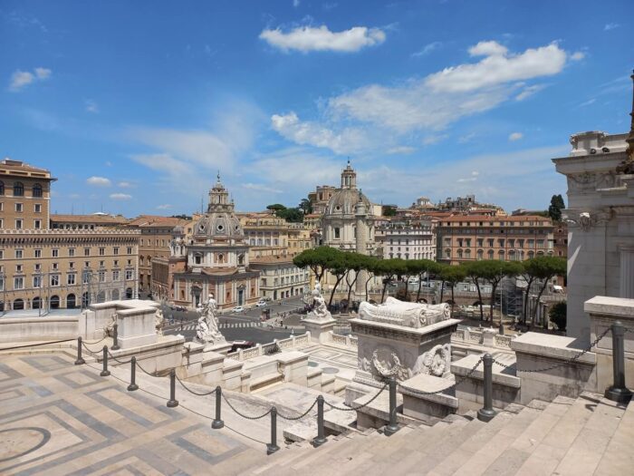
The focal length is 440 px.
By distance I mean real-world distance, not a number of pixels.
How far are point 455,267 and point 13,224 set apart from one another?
57.7 metres

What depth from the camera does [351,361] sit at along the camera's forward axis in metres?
19.4

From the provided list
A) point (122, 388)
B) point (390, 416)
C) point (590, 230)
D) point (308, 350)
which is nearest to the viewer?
point (390, 416)

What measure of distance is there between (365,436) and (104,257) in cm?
6507

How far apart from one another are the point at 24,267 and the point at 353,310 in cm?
4162

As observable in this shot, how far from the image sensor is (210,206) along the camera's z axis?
67062 mm

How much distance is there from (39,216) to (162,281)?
19.6 metres

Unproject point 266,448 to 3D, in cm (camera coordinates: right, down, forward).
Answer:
(-80, 334, 692)

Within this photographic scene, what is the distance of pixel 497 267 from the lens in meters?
41.4

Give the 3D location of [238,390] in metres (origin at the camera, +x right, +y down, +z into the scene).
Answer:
(-2.27, 4.42, 12.66)

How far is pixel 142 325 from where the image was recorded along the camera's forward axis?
11125 millimetres

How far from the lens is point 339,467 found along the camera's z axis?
18.2 feet

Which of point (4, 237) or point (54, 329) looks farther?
point (4, 237)

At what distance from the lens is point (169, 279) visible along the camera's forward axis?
66312 millimetres

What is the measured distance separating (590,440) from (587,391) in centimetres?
158

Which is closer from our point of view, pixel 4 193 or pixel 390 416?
pixel 390 416

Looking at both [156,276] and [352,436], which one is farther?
[156,276]

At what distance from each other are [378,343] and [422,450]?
6135 millimetres

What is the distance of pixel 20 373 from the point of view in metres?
9.94

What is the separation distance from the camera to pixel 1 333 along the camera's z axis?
12180 mm

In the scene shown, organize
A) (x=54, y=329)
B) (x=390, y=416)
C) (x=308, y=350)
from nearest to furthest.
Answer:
(x=390, y=416) < (x=54, y=329) < (x=308, y=350)

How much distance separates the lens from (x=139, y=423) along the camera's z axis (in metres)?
7.60

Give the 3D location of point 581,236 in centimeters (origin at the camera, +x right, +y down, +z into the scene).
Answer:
(908, -6, 1500)
